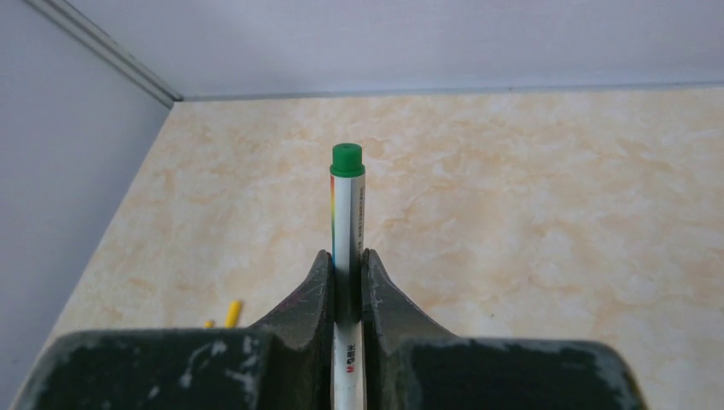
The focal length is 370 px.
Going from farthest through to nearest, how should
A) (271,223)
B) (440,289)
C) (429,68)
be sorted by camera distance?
(271,223) > (429,68) > (440,289)

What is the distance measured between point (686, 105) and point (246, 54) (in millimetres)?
518

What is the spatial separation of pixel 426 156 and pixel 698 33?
0.825ft

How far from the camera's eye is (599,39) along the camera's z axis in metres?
0.333

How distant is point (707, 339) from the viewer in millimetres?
261

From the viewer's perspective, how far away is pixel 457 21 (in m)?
0.364

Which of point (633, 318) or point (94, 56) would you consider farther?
point (94, 56)

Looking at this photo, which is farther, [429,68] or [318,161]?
[318,161]

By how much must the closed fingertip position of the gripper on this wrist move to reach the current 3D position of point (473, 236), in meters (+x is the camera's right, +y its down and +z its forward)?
(0.113, 0.008, 0.212)

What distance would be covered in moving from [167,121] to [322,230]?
0.446m

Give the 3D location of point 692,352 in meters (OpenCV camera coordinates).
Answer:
(0.237, 0.104, 0.261)

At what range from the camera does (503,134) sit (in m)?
0.393

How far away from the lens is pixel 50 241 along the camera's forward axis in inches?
23.72

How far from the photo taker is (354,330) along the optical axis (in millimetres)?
146

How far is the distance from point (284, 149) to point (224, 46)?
0.577ft

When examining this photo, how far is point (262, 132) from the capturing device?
561 millimetres

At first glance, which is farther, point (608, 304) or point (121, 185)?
point (121, 185)

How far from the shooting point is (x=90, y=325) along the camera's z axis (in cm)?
54.3

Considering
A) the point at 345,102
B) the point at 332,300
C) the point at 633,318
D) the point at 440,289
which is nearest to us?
the point at 332,300

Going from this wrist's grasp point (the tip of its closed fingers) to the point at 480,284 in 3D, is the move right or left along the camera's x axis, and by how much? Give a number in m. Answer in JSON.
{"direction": "right", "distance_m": 0.113}

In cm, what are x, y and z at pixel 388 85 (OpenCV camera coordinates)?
(3.4, -16.1, 48.8)

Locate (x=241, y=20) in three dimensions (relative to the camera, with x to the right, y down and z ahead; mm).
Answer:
(-153, -237, 464)

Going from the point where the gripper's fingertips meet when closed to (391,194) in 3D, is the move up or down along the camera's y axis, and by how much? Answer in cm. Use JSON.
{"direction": "up", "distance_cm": 3.5}

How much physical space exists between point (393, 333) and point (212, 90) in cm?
69.7

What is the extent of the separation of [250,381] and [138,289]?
598mm

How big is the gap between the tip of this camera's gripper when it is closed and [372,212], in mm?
273

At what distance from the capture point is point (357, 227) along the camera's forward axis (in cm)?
13.8
